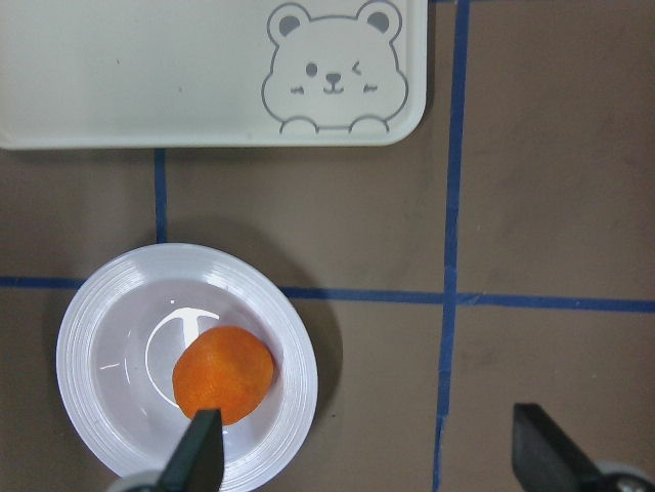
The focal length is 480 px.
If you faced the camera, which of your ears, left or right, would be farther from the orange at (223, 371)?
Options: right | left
left
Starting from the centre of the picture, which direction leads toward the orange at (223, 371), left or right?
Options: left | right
left
